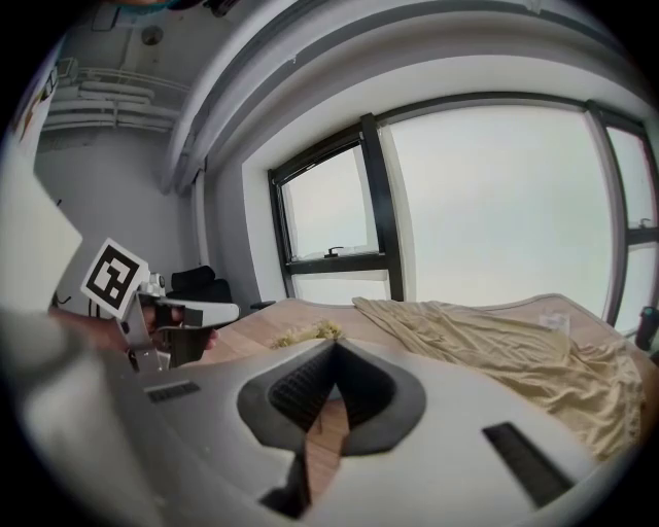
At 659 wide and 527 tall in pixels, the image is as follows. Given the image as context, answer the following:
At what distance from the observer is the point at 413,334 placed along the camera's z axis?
1.235 feet

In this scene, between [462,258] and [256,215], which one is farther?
[256,215]

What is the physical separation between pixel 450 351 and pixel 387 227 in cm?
67.2

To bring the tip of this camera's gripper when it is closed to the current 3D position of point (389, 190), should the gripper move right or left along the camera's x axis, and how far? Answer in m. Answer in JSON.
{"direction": "right", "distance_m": 0.313}

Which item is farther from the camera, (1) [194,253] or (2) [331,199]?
(1) [194,253]

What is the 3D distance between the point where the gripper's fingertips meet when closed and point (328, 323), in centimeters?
35.3

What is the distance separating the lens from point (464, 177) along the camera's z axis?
0.64 meters

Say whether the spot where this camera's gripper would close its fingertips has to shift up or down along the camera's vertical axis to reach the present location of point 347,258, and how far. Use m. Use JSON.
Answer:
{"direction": "up", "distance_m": 0.064}

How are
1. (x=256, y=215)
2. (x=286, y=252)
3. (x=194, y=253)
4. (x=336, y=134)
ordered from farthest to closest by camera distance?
(x=194, y=253) > (x=286, y=252) > (x=256, y=215) > (x=336, y=134)

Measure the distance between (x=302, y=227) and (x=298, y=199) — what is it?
0.25 m

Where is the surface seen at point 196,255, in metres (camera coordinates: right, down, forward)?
(-1.430, -0.050, 1.311)

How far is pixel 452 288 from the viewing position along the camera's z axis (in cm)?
76.7

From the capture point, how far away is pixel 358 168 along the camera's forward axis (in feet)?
3.06

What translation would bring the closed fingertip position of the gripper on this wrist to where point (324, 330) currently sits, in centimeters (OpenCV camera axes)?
(-1.7, 13.8, 29.3)

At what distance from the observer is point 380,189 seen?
0.80m

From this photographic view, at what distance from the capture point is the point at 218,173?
128.6cm

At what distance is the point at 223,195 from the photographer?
4.080 ft

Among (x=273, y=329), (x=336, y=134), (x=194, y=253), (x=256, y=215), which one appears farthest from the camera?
(x=194, y=253)

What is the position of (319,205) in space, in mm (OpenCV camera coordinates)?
(-105, -421, 1144)

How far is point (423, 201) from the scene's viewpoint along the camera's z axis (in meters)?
0.78

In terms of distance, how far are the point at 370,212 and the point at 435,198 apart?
39.7 centimetres

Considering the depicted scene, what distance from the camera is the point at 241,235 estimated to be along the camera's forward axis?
1130mm

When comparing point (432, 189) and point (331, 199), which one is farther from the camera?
point (331, 199)

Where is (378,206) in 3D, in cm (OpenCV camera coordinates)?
(25.1, -30.4, 82.8)

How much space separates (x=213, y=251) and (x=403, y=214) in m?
1.81

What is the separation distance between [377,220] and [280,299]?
3.241ft

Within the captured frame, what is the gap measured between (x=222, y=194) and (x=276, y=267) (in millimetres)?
919
